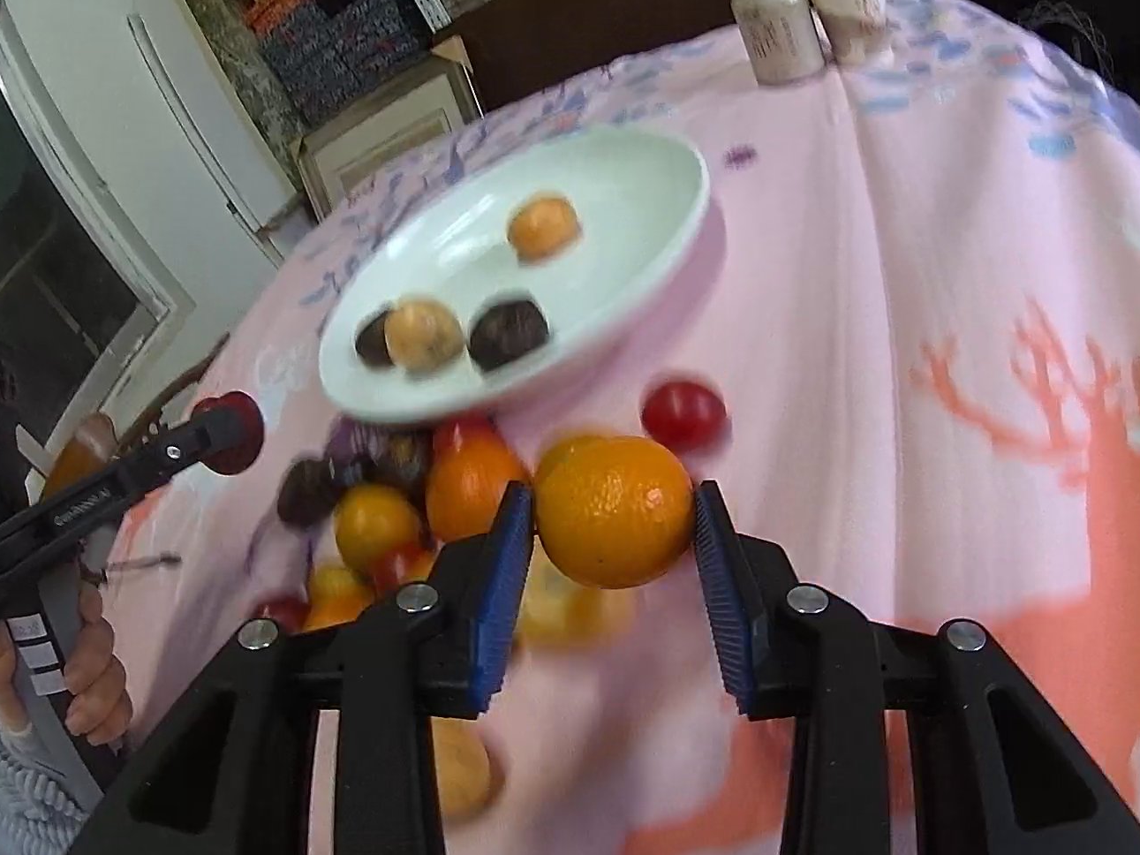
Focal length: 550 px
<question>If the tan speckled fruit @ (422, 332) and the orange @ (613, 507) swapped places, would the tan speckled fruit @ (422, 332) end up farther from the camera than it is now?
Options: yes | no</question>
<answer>no</answer>
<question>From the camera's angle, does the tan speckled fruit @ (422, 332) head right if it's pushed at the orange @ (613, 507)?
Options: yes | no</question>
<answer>yes</answer>
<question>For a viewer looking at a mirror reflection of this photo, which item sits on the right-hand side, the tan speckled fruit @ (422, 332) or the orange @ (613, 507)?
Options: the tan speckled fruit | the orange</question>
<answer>the tan speckled fruit</answer>
